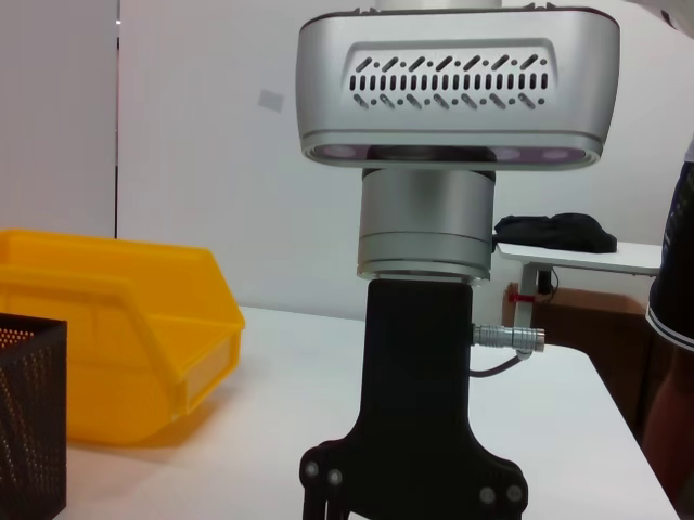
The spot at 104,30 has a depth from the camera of 813mm.
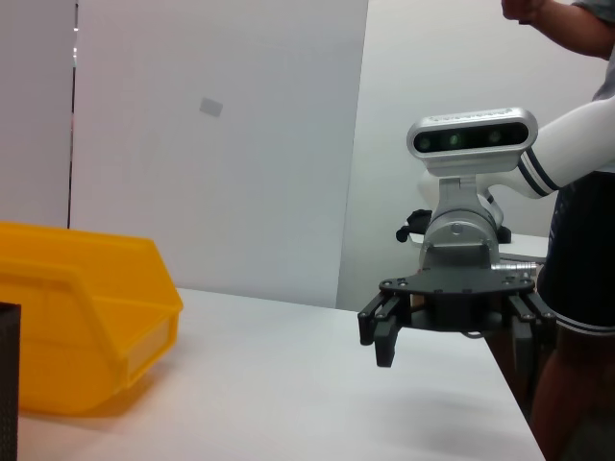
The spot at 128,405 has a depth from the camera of 481mm.
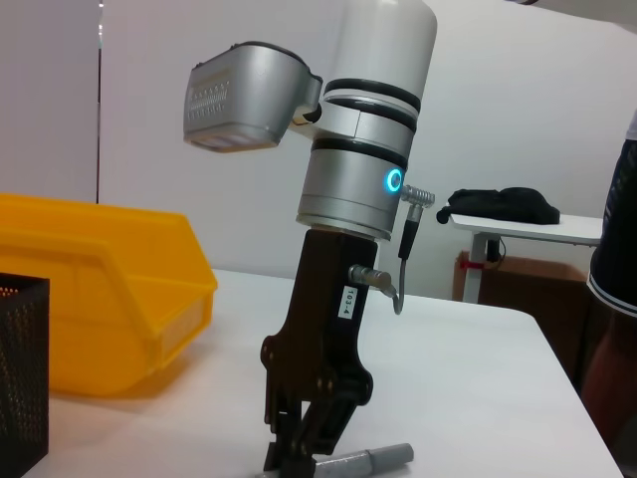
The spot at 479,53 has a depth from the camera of 2615mm.
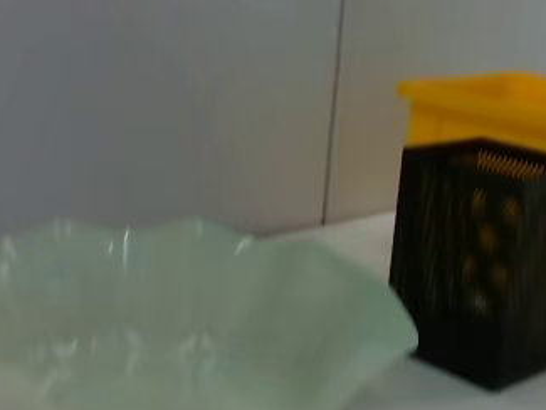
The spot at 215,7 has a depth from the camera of 646mm.
